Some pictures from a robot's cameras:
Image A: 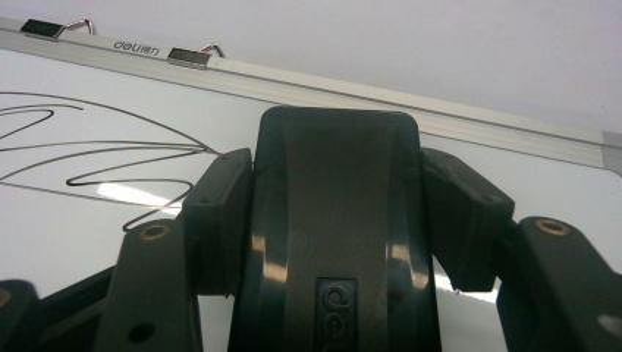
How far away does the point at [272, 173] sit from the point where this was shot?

About 87 millimetres

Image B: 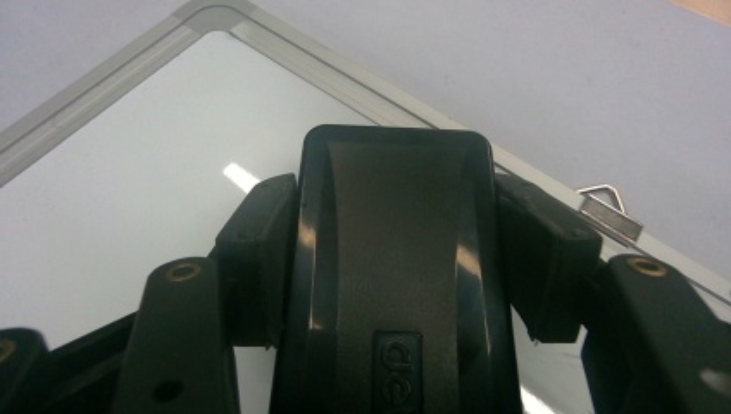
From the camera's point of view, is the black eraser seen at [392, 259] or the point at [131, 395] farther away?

The black eraser seen at [392, 259]

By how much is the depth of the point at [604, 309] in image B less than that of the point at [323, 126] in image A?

26 millimetres

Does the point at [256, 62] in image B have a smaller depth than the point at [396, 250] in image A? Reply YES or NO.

NO

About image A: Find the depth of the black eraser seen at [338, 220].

About 78 millimetres

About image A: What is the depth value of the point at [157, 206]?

About 119 millimetres

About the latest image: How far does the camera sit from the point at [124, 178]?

About 119 millimetres

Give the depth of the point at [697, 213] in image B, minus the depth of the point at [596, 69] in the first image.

-27 millimetres

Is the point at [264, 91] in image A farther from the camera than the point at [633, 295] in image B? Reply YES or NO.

YES

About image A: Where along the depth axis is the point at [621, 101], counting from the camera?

About 151 millimetres

